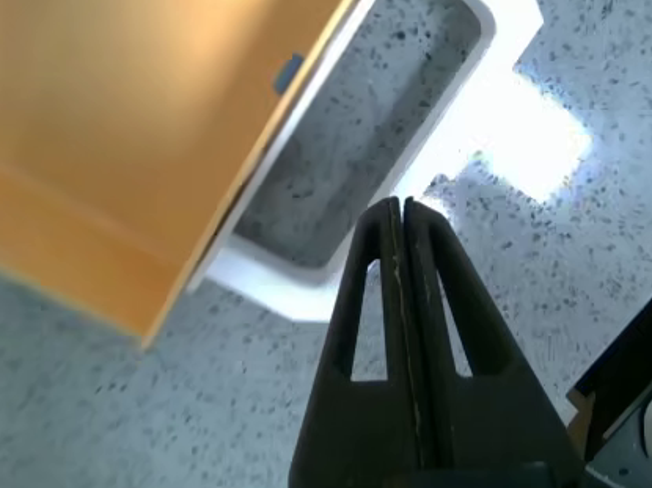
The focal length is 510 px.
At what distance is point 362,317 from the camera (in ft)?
0.772

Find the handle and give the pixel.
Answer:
(335, 280)

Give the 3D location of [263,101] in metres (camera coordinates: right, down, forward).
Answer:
(-0.024, -0.055, 0.197)

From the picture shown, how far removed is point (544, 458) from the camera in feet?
0.207

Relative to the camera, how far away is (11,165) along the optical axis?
20.6 centimetres

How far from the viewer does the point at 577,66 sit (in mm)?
200

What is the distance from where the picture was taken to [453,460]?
0.206ft

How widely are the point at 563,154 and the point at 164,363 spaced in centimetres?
20.3

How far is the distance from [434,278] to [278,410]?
0.600 ft

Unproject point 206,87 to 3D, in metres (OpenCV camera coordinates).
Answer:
(-0.045, -0.060, 0.196)

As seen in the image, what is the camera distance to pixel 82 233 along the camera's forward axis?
202 mm

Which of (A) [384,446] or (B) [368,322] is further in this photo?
(B) [368,322]

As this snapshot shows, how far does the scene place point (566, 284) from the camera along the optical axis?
0.231 metres

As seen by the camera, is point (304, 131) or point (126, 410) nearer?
point (304, 131)

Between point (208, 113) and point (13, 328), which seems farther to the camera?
point (13, 328)

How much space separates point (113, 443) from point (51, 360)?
5.2 cm

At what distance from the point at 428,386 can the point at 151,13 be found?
17.4cm

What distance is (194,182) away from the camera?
0.208 m
